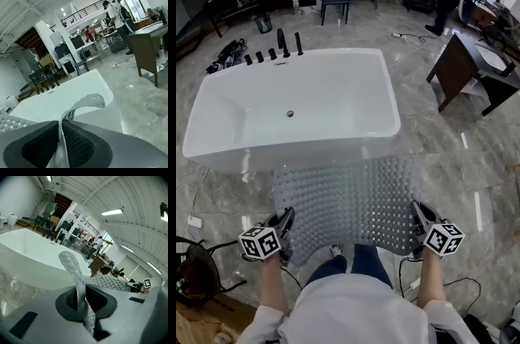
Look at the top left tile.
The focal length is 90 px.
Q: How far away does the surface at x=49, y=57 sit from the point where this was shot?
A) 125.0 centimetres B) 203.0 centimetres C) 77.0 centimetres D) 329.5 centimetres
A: D
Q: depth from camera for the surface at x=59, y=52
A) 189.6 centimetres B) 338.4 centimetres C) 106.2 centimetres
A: B
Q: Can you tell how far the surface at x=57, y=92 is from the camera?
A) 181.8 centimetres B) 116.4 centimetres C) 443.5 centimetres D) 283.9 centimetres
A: B
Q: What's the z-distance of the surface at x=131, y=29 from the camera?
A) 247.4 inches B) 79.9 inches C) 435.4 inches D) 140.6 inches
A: B
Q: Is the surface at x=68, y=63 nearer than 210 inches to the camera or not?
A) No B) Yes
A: B
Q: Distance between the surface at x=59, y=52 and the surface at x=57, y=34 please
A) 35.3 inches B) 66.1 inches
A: B
